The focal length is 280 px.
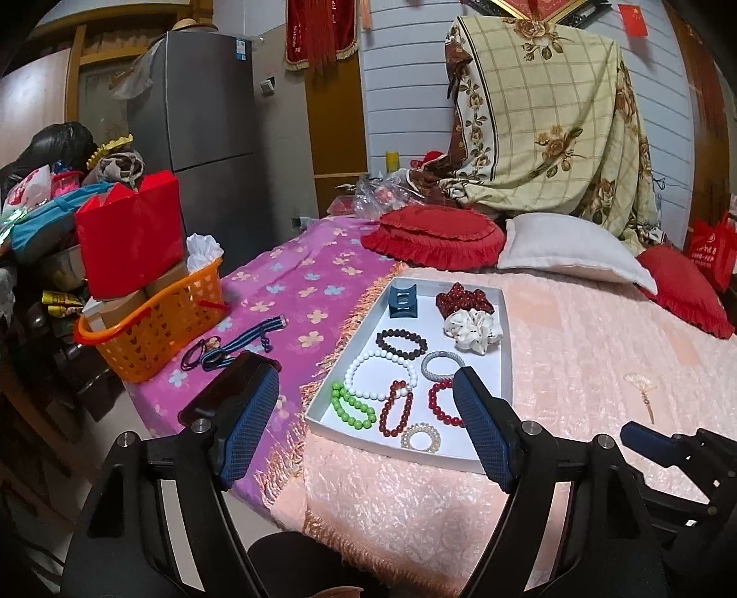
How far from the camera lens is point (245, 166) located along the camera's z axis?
1.251 m

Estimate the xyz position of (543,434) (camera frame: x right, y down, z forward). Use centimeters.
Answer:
(5.5, 4.0, 6.7)

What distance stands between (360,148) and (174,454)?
4.910ft

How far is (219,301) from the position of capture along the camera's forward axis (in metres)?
0.497

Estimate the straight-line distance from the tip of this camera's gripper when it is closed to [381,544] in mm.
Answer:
180

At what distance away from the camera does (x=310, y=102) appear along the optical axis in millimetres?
1260

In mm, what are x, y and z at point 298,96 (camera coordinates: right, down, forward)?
(-379, -1186, 1291)

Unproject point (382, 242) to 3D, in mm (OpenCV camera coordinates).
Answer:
(48, -158, 741)

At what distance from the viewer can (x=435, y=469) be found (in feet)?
0.783

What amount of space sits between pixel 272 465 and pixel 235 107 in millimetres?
1482

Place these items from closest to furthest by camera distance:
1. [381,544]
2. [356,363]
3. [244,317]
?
1. [381,544]
2. [356,363]
3. [244,317]

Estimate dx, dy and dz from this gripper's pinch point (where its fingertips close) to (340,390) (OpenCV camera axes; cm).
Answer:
(-2.8, 7.2, 20.1)

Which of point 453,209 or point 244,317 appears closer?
point 244,317

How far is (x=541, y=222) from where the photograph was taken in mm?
605

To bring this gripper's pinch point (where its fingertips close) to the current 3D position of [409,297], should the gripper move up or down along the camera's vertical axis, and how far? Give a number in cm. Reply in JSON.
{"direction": "up", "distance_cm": 4.2}

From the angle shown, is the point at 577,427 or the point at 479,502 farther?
the point at 577,427

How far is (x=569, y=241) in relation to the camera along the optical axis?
20.48 inches

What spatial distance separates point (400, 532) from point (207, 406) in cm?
28.2

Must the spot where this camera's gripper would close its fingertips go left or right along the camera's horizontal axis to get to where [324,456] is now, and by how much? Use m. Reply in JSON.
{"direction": "left", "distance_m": 0.040}

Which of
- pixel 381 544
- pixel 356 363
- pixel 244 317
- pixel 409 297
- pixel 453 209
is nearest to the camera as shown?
pixel 381 544

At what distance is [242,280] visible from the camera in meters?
0.665

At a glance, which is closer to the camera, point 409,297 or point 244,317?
point 409,297

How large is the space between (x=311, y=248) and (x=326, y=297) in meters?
0.281

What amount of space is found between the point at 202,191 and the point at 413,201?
913 mm

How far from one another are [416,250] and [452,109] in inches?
35.80

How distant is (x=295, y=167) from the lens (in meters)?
1.539

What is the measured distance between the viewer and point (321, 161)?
1425mm
